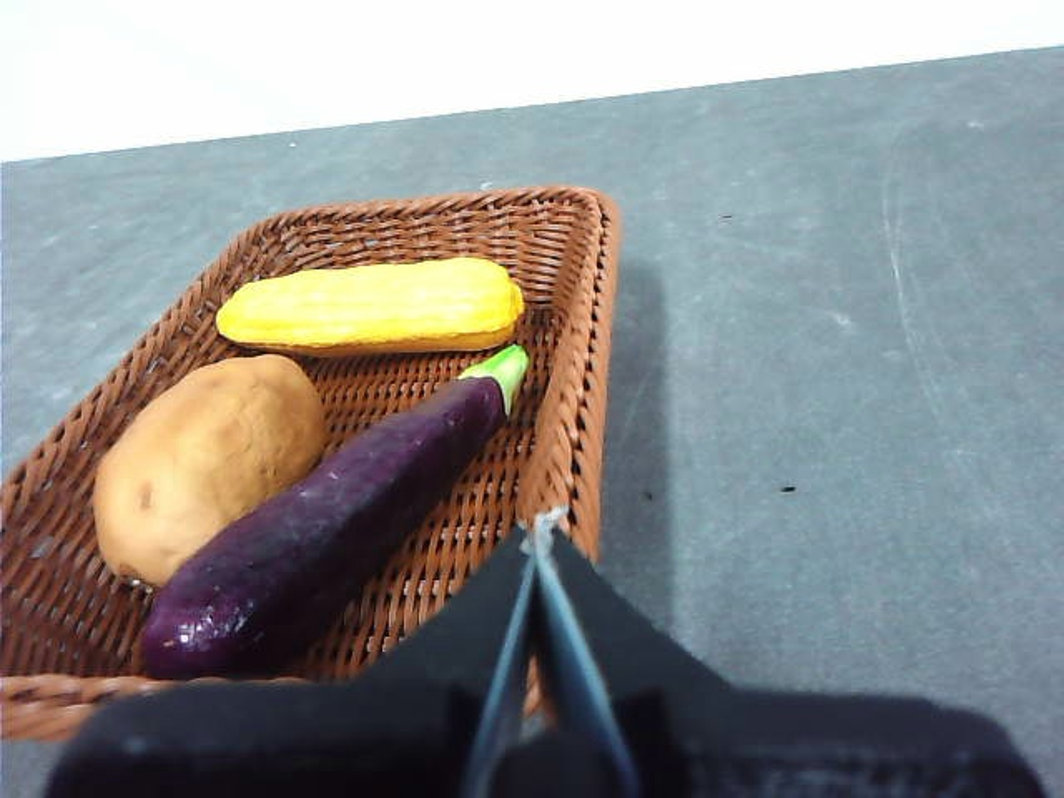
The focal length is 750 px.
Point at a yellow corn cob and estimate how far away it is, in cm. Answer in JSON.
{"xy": [459, 303], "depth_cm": 32.8}
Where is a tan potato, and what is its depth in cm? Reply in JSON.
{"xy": [235, 433], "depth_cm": 24.6}
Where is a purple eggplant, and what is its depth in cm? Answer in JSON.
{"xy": [275, 577], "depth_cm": 21.1}
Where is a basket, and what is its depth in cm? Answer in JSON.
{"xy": [72, 619], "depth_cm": 23.7}
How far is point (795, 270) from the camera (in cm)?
40.5
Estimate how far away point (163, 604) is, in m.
0.20
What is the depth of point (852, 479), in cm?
28.1
